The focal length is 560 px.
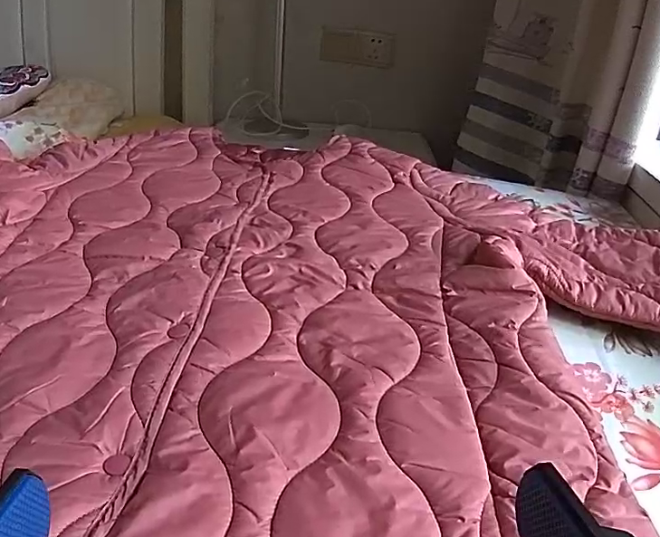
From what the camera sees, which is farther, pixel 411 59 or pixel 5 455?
pixel 411 59

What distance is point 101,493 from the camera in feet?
0.741

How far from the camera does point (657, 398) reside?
36.2 cm

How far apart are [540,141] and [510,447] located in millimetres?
852

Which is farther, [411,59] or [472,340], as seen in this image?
[411,59]

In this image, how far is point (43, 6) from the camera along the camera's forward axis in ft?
3.878

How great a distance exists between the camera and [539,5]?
0.920 meters

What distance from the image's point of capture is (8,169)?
0.496 m

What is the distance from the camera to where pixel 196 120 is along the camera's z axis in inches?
52.21

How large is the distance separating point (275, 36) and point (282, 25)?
3.0 centimetres

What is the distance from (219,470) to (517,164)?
36.76 inches

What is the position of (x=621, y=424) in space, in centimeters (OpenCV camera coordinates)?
(20.3, 10.2, 33.7)

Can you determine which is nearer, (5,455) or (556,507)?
(556,507)

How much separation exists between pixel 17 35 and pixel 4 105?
0.356 meters

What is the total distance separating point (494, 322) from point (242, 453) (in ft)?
0.655

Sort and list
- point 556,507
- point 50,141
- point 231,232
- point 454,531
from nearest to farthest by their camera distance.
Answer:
1. point 556,507
2. point 454,531
3. point 231,232
4. point 50,141

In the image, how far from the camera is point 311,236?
464 millimetres

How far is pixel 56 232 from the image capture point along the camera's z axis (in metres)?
0.431

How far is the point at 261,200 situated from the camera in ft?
1.715

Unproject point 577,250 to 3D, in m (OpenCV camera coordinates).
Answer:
(0.239, -0.021, 0.504)

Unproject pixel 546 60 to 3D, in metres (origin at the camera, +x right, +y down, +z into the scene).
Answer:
(0.408, -0.394, 0.944)

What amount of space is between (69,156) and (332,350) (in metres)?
0.411

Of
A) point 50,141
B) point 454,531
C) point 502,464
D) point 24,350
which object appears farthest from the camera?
point 50,141
